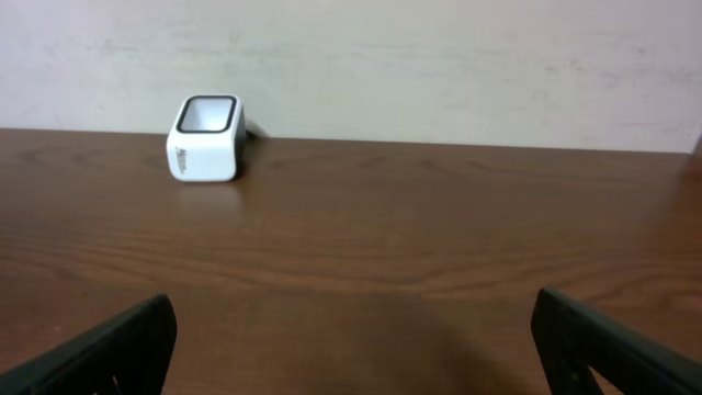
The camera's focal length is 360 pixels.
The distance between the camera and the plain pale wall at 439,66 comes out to 54.6cm.
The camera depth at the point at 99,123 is 62.1cm.
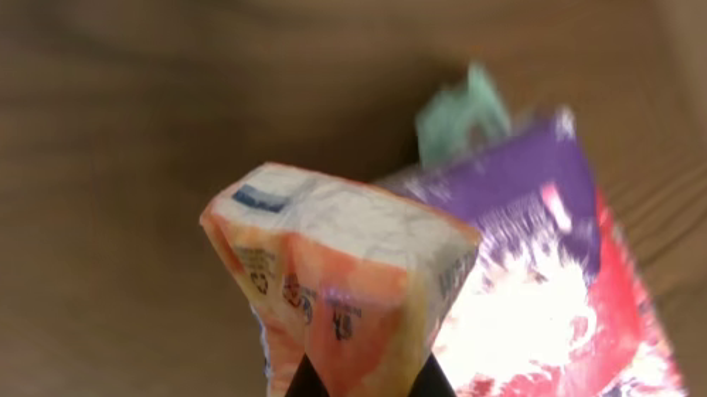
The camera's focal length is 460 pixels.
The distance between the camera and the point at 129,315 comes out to 18.8cm.
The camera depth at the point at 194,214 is 20.4cm.
